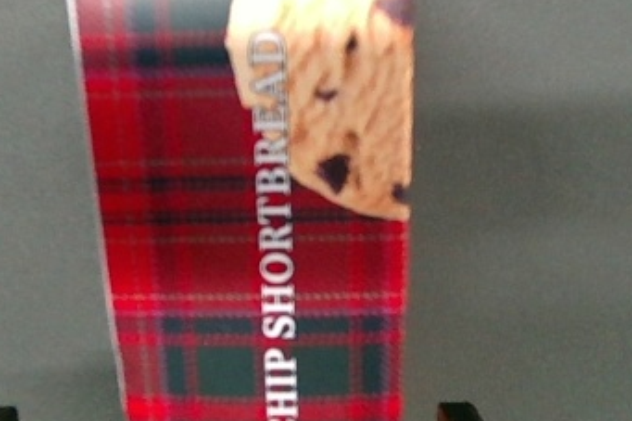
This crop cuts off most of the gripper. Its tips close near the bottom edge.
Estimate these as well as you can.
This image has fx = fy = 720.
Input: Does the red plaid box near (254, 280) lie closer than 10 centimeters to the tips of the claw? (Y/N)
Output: Y
